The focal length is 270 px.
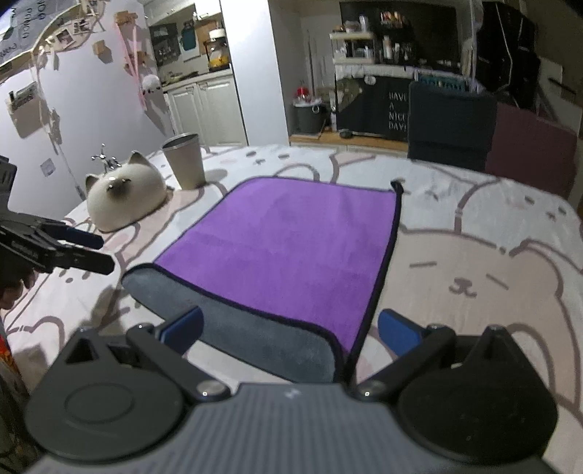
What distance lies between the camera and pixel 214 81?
2.065m

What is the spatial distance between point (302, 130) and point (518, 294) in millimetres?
2200

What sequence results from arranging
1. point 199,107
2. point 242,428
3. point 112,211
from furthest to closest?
1. point 199,107
2. point 112,211
3. point 242,428

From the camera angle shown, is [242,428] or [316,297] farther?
[316,297]

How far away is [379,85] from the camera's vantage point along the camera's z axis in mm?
1649

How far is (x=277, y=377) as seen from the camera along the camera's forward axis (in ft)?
0.732

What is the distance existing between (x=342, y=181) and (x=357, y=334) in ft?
0.991

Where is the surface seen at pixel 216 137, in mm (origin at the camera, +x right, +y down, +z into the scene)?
(-767, -1118, 2513)

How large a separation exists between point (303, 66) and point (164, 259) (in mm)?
2373

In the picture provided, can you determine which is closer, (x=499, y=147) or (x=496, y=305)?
(x=496, y=305)

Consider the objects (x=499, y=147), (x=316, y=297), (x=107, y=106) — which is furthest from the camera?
(x=499, y=147)

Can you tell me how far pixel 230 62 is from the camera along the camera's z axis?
1897 mm

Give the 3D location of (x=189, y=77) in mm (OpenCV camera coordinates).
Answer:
(-1079, -1786, 2290)

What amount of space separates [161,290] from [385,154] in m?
1.947

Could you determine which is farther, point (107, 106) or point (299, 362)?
point (107, 106)

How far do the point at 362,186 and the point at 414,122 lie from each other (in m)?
0.725

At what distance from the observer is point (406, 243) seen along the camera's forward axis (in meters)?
0.329

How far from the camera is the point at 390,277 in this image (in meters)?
0.292

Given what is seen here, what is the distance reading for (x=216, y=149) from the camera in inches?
27.17

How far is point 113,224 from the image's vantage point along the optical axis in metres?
0.441

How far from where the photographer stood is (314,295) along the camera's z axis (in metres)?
0.284

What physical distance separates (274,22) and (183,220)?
2.005 m

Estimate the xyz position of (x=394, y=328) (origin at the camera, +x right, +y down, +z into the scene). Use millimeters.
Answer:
(46, 37, 114)
